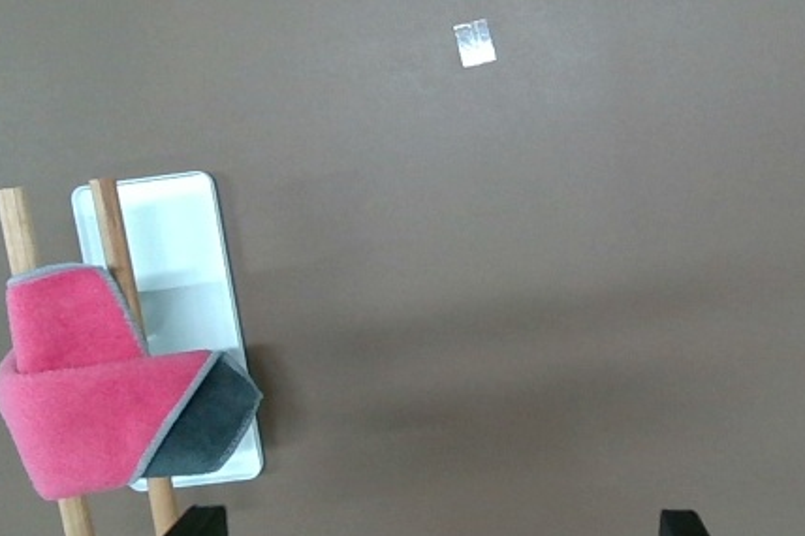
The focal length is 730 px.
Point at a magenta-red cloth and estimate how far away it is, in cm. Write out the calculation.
Position in the image: (93, 403)
Edges: (22, 458), (123, 304)
Apparent size = √((123 − 22)² + (458 − 304)²) = 184 px
Real size ≈ 10.4 cm
Depth = focal length × real size / apparent size = 730 × 10.4 / 184 = 41.3 cm
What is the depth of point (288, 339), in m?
0.56
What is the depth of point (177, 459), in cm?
44.8
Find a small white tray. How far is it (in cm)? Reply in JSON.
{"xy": [172, 211], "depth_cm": 54.8}
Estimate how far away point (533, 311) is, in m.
0.56
